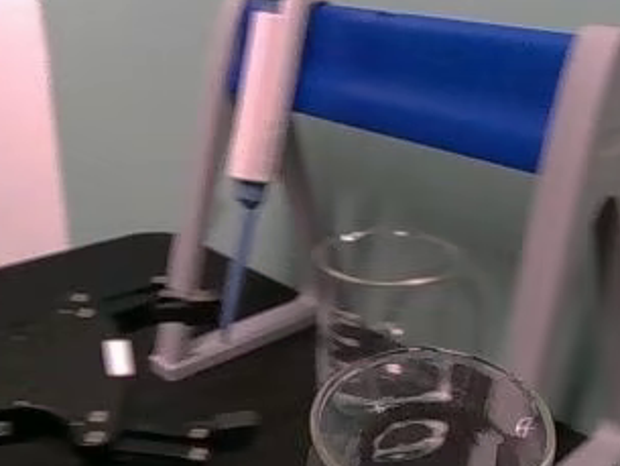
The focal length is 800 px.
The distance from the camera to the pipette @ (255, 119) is 50 cm.
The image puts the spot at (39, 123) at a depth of 106 cm.
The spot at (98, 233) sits 105 cm from the camera.
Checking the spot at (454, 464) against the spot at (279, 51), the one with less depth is the spot at (454, 464).
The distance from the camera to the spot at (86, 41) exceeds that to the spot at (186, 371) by 35 cm.
